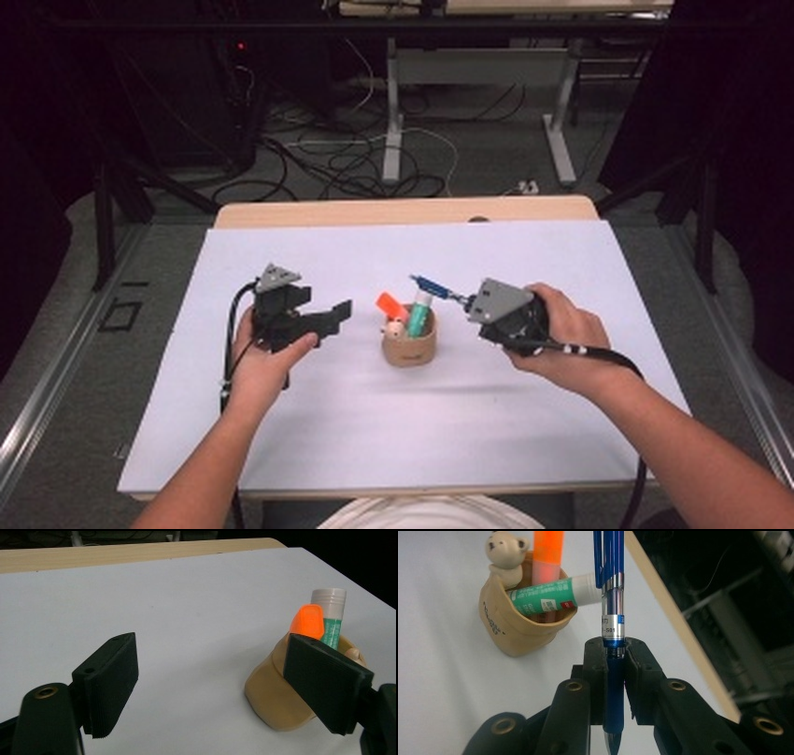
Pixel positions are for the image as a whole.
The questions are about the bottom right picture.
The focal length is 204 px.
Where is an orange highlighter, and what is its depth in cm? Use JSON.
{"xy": [549, 555], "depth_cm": 17.1}
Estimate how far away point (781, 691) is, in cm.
129.1
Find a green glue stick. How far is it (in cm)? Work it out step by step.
Pixel: (552, 598)
Edge pixels: (551, 582), (557, 609)
Span in the image = √((557 − 551)² + (609 − 582)²) = 28 px
Real span ≈ 2.3 cm
Distance = focal length × real span ÷ span in the image = 204 × 2.3 ÷ 28 = 16.8 cm
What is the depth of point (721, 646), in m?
1.524
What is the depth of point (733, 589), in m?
1.362
